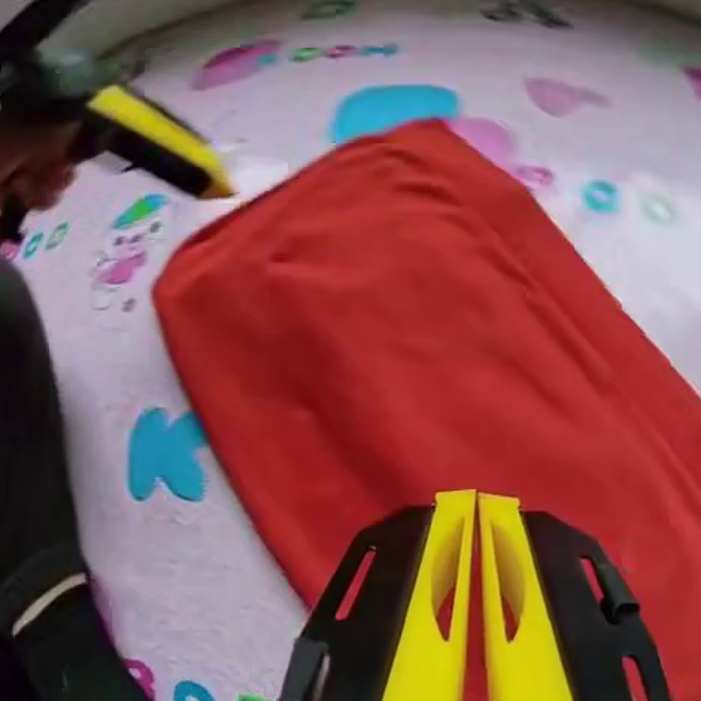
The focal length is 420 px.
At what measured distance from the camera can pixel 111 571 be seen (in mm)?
258

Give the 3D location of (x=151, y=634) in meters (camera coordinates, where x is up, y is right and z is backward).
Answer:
(-0.172, -0.150, -0.230)

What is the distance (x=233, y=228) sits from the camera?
0.327 m

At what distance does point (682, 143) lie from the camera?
0.300 metres

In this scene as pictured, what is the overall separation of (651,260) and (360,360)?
0.217 metres

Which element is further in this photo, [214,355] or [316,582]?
[214,355]

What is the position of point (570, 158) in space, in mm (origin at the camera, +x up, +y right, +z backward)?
(172, 165, -309)

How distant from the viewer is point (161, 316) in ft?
1.022

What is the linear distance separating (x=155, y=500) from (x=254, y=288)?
153 mm

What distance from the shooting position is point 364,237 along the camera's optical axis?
11.35 inches

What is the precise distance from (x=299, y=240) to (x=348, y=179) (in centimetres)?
6.7

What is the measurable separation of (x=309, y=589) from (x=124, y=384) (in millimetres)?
220

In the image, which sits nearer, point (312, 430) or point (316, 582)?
point (316, 582)

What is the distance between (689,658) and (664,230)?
0.302 m

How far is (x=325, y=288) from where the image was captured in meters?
0.269

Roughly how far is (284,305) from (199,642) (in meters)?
0.216

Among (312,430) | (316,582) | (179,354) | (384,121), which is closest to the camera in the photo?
(316,582)

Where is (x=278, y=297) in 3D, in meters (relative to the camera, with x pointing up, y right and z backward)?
(0.034, -0.046, -0.275)

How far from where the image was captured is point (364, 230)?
0.958ft

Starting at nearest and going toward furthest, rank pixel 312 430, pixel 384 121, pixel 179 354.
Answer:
pixel 312 430 → pixel 179 354 → pixel 384 121

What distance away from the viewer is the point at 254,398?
264 mm

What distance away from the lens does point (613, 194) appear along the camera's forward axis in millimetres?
284

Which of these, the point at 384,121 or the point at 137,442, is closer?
the point at 137,442
